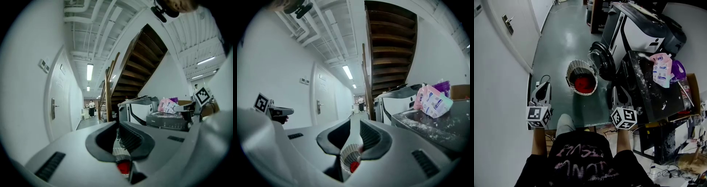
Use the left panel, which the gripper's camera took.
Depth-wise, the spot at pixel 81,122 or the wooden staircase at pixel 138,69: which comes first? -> The wooden staircase at pixel 138,69, I think.
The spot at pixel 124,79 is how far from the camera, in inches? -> Depth: 64.5 in.
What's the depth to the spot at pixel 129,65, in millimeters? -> Estimated at 1268 mm.
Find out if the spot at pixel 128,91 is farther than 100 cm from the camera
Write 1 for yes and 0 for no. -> 1
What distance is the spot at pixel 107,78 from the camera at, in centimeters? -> Depth: 193.0 cm.
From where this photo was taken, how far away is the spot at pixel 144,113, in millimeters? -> Maybe 813 mm.
